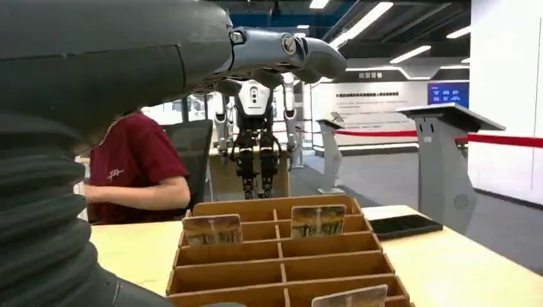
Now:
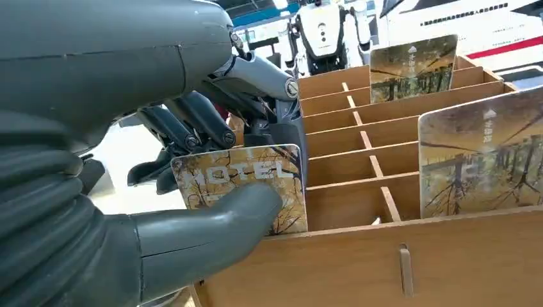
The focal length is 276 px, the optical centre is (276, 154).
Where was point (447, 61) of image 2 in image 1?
[340, 218]
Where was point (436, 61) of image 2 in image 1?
[333, 218]
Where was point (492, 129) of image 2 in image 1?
[350, 305]
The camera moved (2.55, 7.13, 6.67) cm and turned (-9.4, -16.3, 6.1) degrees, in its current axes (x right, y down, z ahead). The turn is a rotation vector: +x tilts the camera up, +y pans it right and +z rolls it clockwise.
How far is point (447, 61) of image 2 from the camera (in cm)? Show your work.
Same point in image 1: (340, 218)
Lens distortion: small
Corrected for the turn = (340, 218) rotated by (9.4, 16.3, -6.1) degrees = (433, 164)
Shift in y = 164 - 61 = 103 px
Pixels from centre = 164 - 154 = 10 px
Depth = (focal length × move down - pixels from centre × move ahead) / shift = (276 × 7.13 - 10 × 6.67) / 103 = (1967.88 - 66.7) / 103 = 1901.18 / 103 = 18.5 cm
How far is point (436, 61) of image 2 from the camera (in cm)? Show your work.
Same point in image 1: (333, 218)
Lens distortion: small
Corrected for the turn = (333, 218) rotated by (9.4, 16.3, -6.1) degrees = (425, 164)
Shift in y = 164 - 61 = 103 px
Pixels from centre = 164 - 154 = 10 px
Depth = (focal length × move down - pixels from centre × move ahead) / shift = (276 × 7.13 - 10 × 6.67) / 103 = (1967.88 - 66.7) / 103 = 1901.18 / 103 = 18.5 cm
